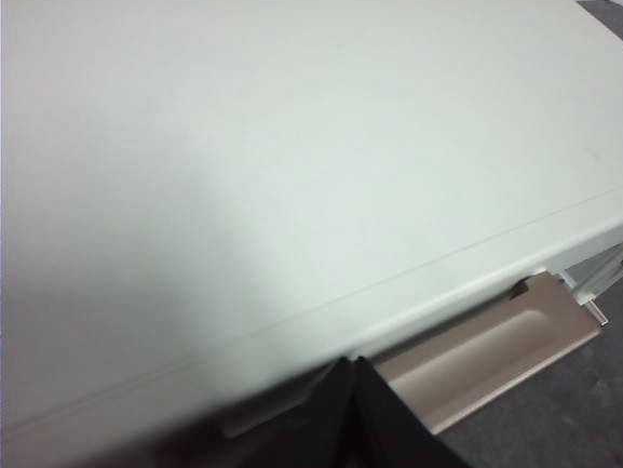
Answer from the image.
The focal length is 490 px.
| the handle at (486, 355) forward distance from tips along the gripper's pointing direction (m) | 0.018 |
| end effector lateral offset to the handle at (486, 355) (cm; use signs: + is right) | 3.7 |
